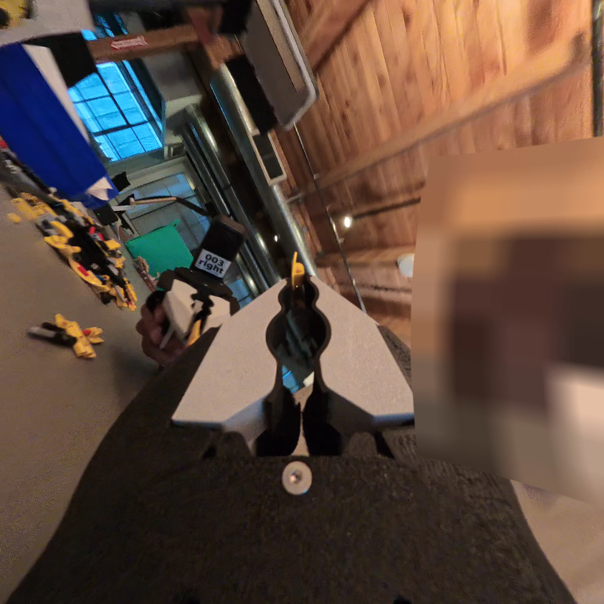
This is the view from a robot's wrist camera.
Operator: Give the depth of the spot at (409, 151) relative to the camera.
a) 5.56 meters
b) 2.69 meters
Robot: b
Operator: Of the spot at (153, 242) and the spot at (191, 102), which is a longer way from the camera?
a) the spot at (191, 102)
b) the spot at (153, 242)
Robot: a
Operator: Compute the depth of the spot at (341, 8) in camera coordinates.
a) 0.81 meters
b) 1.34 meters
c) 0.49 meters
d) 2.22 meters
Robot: d
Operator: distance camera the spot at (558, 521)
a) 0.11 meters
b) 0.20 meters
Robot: b
